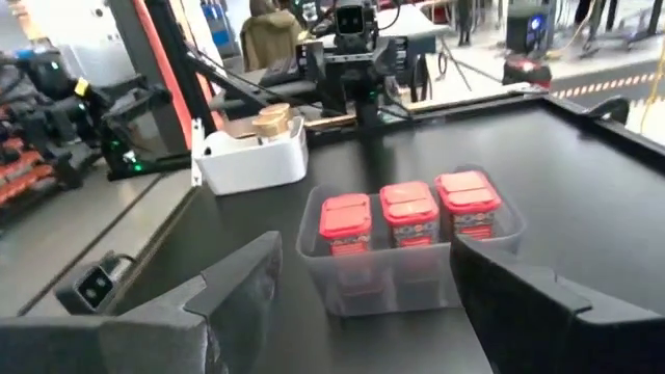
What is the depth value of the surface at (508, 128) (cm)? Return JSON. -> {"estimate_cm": 65.5}
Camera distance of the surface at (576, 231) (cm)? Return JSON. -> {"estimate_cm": 37.3}
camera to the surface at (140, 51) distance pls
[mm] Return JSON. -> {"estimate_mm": 1872}
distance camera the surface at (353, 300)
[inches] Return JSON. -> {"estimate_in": 12.4}
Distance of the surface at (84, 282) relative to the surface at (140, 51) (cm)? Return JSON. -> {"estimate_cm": 191.1}
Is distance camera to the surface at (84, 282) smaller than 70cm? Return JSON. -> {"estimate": true}
